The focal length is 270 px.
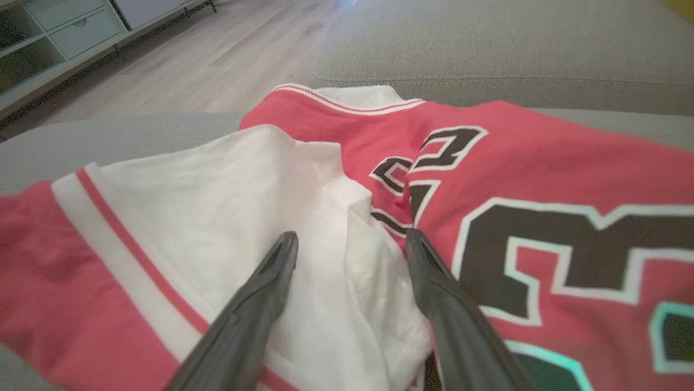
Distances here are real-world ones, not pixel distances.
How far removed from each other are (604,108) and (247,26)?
2.208 m

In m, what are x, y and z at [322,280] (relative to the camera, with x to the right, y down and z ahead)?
(-0.009, 0.023, 0.098)

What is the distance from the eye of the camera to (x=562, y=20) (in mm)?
322

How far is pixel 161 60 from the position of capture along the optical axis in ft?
5.433

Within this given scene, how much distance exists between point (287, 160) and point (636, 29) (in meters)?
0.470

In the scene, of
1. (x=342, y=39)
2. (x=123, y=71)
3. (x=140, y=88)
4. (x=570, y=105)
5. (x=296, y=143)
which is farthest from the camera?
(x=123, y=71)

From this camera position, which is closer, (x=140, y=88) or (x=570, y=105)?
(x=570, y=105)

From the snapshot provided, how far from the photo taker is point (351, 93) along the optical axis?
0.220 metres

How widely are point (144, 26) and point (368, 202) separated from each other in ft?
8.153

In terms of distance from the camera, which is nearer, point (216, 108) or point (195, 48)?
point (216, 108)

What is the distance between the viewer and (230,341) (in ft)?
0.207

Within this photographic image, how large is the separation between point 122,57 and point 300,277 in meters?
2.644

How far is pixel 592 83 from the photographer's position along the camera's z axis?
281 millimetres

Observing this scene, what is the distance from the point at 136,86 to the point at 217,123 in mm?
1688

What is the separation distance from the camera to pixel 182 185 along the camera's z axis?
0.116 metres

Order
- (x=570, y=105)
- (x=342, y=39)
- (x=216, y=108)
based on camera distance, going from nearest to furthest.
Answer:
(x=570, y=105), (x=342, y=39), (x=216, y=108)

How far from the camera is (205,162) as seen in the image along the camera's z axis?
0.122m

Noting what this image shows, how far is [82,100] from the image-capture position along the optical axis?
1.448 metres

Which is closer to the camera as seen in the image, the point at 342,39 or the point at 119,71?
the point at 342,39

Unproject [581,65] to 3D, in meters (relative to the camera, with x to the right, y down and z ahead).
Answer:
(0.260, -0.167, 0.284)

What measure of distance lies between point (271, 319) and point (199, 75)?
1.685m

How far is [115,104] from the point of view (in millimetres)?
1319

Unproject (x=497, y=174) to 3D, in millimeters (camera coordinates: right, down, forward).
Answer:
(54, -15, 95)
